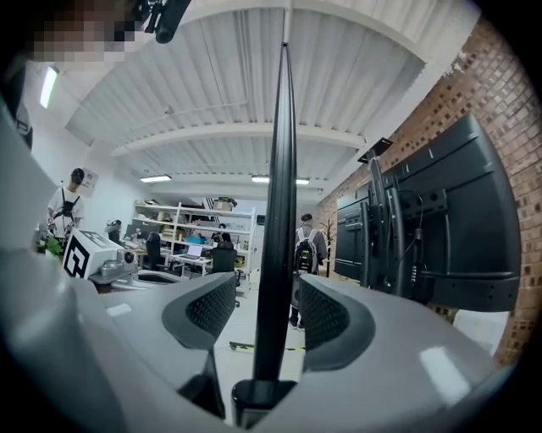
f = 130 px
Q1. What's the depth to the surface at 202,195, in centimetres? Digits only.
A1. 304.6

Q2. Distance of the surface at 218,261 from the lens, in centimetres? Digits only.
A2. 197.5

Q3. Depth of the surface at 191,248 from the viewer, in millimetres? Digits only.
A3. 2127

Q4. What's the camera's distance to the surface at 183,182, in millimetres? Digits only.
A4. 2969

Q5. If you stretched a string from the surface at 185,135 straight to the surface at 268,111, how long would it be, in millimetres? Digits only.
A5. 1165

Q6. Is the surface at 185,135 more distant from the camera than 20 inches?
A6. Yes

